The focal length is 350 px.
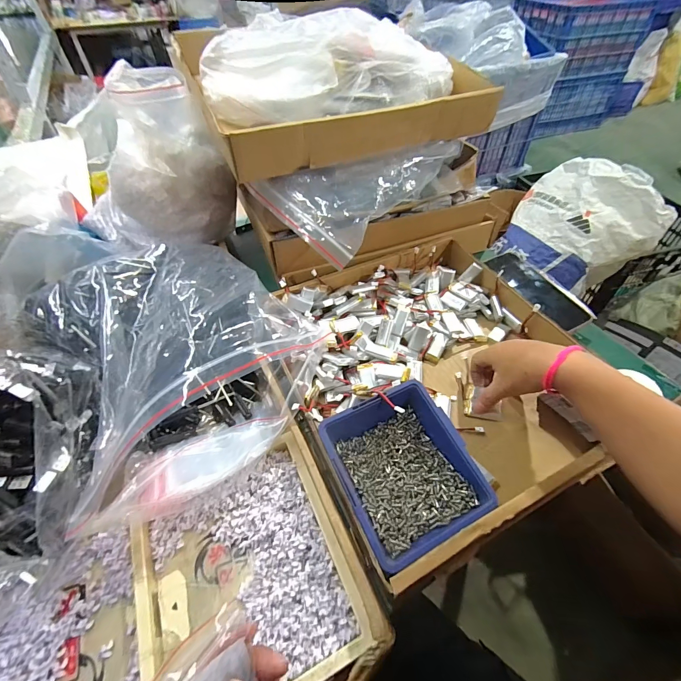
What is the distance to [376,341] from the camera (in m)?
0.473

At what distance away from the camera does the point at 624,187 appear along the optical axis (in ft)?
3.124

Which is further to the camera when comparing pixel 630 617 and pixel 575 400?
pixel 630 617

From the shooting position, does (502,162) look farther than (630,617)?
Yes

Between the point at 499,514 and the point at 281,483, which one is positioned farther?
the point at 281,483

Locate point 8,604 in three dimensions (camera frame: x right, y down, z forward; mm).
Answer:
(-274, 218, 297)

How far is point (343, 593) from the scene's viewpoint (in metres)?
0.296

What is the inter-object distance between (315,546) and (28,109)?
5.679 ft

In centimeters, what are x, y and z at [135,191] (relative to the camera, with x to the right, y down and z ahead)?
(-28.6, -21.0, 48.6)

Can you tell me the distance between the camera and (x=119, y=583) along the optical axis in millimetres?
315

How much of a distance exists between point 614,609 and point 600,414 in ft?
2.768

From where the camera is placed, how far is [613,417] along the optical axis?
284 millimetres

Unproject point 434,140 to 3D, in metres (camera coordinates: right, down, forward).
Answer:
(0.138, -0.293, 0.498)

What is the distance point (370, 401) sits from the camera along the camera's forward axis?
36.2 cm

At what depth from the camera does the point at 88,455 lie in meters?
0.330

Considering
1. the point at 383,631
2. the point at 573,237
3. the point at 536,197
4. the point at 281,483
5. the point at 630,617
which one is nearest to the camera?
the point at 383,631

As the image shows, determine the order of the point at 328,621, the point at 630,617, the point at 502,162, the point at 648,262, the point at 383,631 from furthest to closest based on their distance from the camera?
the point at 502,162 → the point at 648,262 → the point at 630,617 → the point at 328,621 → the point at 383,631

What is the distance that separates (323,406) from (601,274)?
1.181 meters

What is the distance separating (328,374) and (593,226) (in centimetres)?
100.9

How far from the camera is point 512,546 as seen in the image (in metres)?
0.982

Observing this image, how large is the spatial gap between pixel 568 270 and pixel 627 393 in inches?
34.95

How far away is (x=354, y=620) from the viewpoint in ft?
0.940

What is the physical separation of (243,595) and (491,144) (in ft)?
5.521
